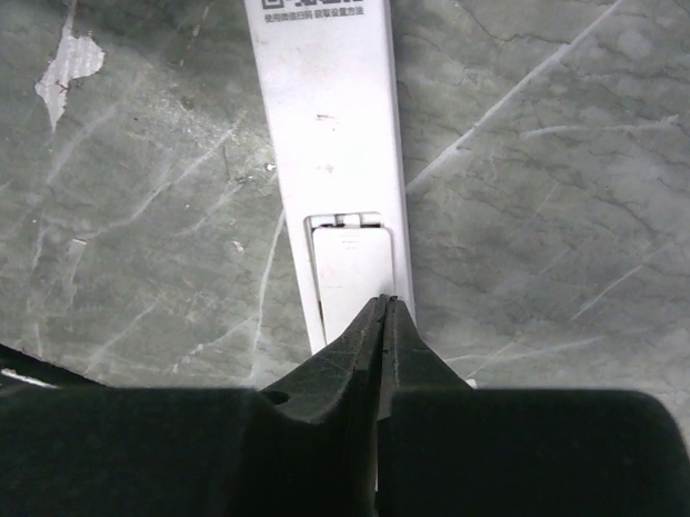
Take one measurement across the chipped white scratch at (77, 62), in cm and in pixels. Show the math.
Physical span ≈ 1.3 cm
Edges: (56, 54), (98, 70)
Apparent span = √((98 − 56)² + (70 − 54)²) = 45 px
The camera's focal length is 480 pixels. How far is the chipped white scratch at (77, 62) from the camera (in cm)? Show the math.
Distance from the camera = focal length × physical span ÷ apparent span = 480 × 1.3 ÷ 45 = 13.9 cm
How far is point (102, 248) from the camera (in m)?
0.17
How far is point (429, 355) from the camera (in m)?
0.10
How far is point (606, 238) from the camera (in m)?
0.16
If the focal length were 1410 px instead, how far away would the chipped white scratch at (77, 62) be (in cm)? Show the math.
Distance from the camera = focal length × physical span ÷ apparent span = 1410 × 1.3 ÷ 45 = 40.7 cm
